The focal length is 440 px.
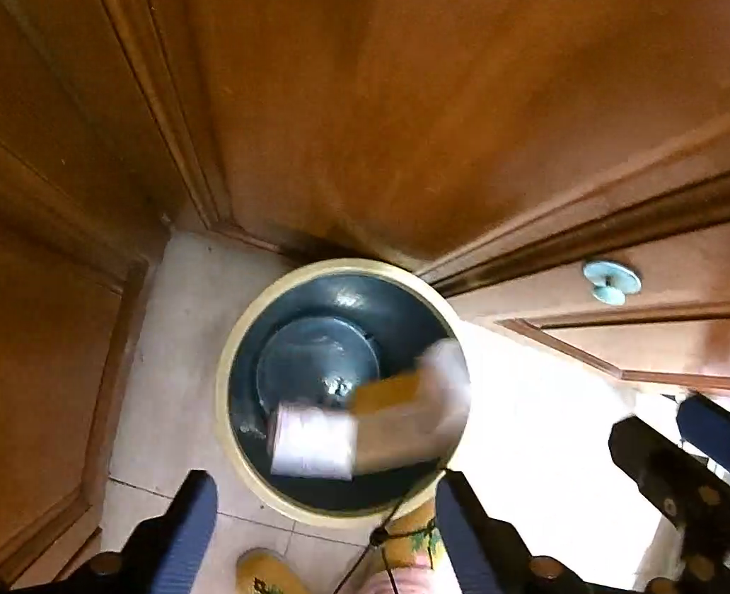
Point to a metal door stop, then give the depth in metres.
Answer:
[611,280], 0.223 metres

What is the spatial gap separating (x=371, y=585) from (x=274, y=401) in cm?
29.6

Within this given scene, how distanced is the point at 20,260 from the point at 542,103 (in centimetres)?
27.9

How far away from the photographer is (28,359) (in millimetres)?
238

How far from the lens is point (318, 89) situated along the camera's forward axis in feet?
0.58

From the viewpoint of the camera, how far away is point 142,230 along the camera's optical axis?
41.8 cm

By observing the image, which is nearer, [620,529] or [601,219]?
[601,219]

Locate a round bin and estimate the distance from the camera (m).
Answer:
(245, 471), 0.327 m

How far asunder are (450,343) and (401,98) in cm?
27.6

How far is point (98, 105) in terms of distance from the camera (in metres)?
0.21

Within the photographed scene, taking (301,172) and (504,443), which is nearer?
(301,172)

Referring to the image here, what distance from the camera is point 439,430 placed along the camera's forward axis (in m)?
0.40

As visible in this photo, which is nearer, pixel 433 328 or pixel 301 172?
pixel 301 172

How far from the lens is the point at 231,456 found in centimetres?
32.6

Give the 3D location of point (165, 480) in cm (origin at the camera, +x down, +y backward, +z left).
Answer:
(24.6, -51.8, 27.4)

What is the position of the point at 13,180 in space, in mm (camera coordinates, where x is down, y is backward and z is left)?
(-72, -173, 183)

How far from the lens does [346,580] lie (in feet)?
1.82

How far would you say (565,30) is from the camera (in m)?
0.10

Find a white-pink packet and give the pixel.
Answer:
(313, 447)

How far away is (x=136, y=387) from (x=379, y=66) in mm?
527

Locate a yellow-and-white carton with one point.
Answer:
(408, 415)
